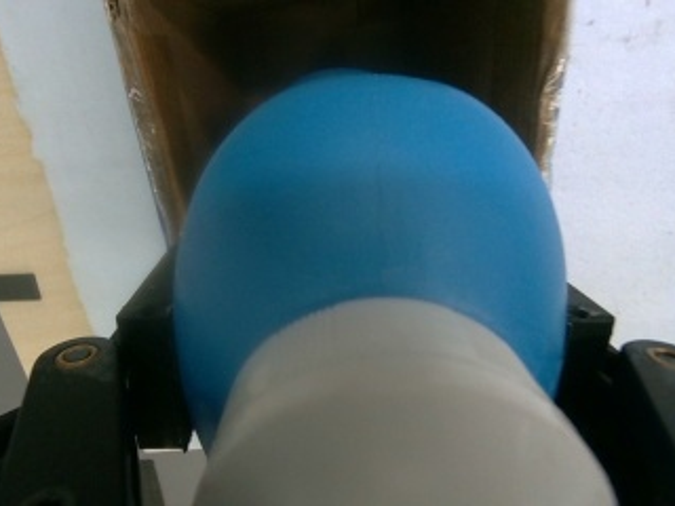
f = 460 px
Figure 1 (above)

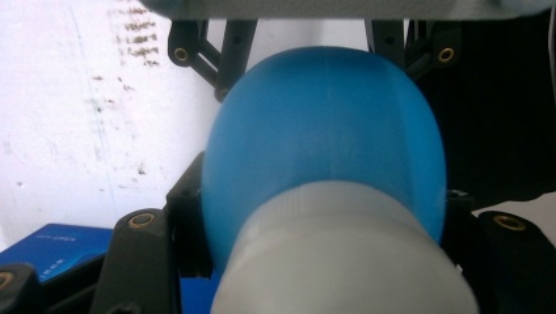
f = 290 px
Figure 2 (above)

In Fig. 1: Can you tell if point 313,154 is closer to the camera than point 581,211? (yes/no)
yes
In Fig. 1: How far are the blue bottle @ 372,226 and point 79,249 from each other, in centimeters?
28.2
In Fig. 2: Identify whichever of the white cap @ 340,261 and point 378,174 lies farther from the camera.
point 378,174
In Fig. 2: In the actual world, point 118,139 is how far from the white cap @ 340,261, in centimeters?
30.8
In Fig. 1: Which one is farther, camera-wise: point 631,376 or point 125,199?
point 125,199
